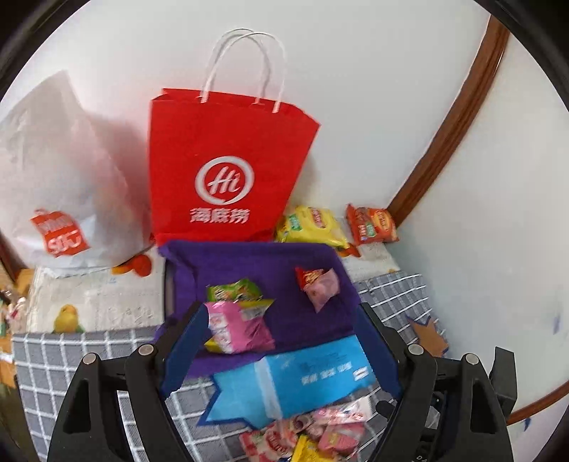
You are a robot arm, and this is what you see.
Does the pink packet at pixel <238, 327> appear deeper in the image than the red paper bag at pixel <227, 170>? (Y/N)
N
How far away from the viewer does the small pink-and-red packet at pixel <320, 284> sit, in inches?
Along the camera's viewing axis, the small pink-and-red packet at pixel <320, 284> is 15.3 in out.
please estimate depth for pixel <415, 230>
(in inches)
From the lens, pixel <415, 230> is about 24.6 in away.
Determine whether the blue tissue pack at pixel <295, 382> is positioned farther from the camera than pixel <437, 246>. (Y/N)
N
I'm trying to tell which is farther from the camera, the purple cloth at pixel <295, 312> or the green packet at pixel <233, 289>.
Checking the purple cloth at pixel <295, 312> against the green packet at pixel <233, 289>, the farther from the camera turns out to be the purple cloth.
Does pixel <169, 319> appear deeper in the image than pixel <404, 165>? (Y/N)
N
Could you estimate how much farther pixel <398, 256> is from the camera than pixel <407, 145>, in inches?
The depth gap between pixel <407, 145> and the farther pixel <398, 256> is 8.4 in.
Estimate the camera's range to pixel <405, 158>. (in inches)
The distance between the lens and pixel <405, 158> is 20.6 in.
